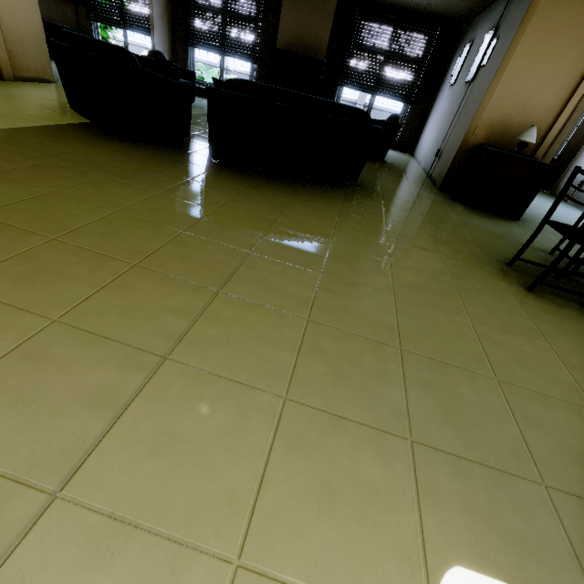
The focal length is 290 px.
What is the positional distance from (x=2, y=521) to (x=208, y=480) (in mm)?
478

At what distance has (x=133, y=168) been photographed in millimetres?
2795

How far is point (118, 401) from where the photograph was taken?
3.25 ft

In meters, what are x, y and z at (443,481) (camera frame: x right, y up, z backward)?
(0.52, -0.65, -1.01)

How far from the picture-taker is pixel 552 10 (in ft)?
12.1

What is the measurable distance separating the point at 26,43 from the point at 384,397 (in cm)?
760

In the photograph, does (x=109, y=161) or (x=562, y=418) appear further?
(x=109, y=161)

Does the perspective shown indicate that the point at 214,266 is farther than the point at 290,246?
No

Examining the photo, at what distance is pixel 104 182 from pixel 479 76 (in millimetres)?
5770

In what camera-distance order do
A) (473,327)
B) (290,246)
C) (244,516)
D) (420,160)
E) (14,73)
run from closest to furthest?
(244,516)
(473,327)
(290,246)
(14,73)
(420,160)

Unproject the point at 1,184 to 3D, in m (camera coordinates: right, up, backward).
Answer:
(-2.00, 0.74, -2.01)

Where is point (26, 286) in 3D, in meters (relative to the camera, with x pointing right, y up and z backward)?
(-1.20, 0.02, -1.31)

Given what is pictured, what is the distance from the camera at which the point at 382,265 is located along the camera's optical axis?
7.39 ft

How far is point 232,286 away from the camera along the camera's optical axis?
64.5 inches

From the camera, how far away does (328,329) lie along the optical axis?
151 centimetres

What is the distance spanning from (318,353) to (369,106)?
871 centimetres

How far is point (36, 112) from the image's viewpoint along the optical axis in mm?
3641

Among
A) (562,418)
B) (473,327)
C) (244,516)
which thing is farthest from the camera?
(473,327)

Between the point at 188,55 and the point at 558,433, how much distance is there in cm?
1083

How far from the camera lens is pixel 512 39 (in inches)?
154

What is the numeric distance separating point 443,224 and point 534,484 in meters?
2.96

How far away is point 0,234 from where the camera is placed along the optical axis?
1.57 m

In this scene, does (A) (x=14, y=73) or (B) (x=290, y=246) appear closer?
(B) (x=290, y=246)
